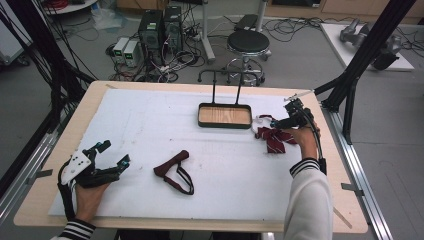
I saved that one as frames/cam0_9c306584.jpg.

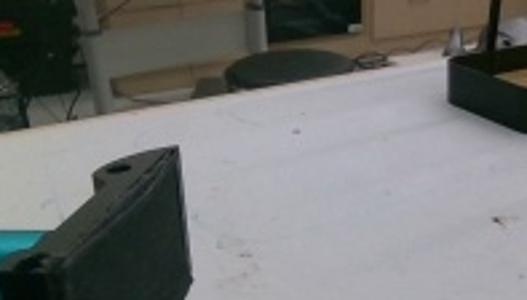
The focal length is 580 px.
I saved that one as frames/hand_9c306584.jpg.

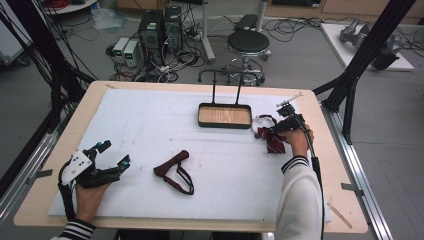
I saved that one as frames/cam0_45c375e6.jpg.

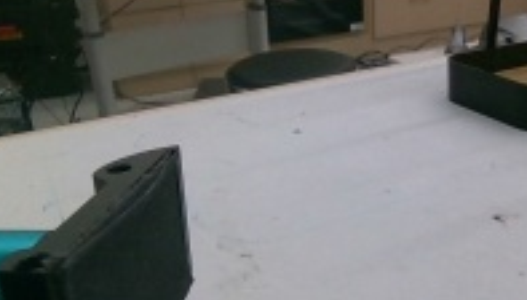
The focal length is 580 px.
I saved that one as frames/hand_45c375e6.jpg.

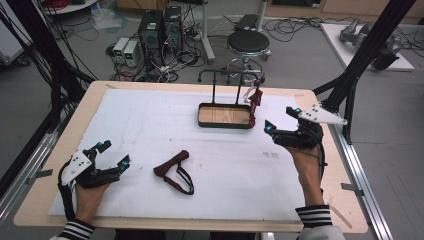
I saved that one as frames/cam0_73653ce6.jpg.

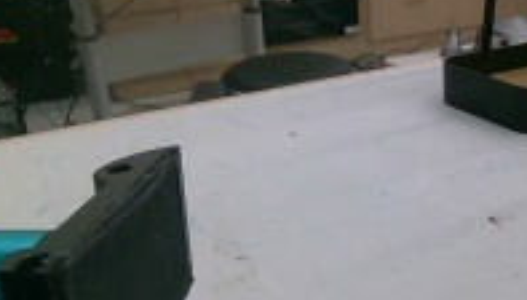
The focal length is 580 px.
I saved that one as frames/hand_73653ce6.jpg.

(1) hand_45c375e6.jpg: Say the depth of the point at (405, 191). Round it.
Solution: The point at (405, 191) sits about 1ft away.
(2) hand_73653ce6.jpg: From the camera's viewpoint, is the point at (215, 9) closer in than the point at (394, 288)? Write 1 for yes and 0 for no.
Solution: 0
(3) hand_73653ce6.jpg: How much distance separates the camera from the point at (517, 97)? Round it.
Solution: About 1ft from the camera.
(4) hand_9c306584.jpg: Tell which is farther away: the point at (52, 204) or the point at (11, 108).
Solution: Probably the point at (11, 108).
